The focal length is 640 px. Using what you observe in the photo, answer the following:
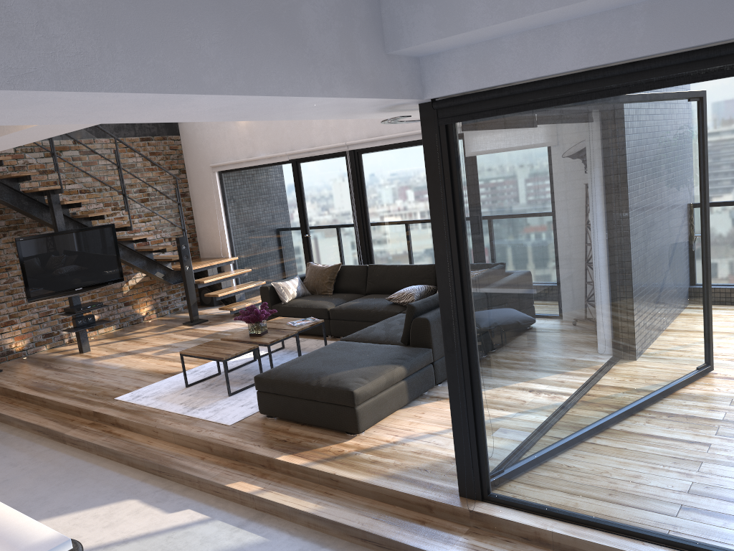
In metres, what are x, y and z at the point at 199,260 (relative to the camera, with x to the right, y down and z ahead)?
(-2.57, -0.38, 9.75)

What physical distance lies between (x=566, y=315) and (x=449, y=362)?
2.22 ft

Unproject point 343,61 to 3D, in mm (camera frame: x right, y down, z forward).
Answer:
(-90, -862, 2447)

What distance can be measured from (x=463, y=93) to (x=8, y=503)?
13.5 ft

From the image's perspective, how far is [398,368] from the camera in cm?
466

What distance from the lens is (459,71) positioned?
2.75m

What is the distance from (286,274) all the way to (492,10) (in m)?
7.03

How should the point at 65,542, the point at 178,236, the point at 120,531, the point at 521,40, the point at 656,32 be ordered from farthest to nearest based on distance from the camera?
the point at 178,236, the point at 120,531, the point at 521,40, the point at 656,32, the point at 65,542

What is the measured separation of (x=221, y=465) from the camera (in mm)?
4401

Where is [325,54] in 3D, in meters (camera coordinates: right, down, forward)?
(-0.15, -0.86, 2.37)

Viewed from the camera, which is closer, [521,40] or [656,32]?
[656,32]

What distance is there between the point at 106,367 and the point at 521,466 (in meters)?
5.29

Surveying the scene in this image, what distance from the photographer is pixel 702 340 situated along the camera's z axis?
8.34ft

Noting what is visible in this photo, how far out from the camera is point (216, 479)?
419 centimetres

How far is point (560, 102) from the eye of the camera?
2580 mm

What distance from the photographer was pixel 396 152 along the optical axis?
7559 millimetres

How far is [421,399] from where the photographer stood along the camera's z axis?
4.88 m

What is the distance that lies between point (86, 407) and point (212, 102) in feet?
14.5

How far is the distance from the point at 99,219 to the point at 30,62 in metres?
6.99

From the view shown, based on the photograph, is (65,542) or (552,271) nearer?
(65,542)

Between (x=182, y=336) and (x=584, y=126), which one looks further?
(x=182, y=336)

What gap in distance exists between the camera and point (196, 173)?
9780 mm

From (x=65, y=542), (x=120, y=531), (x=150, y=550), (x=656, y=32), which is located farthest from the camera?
(x=120, y=531)
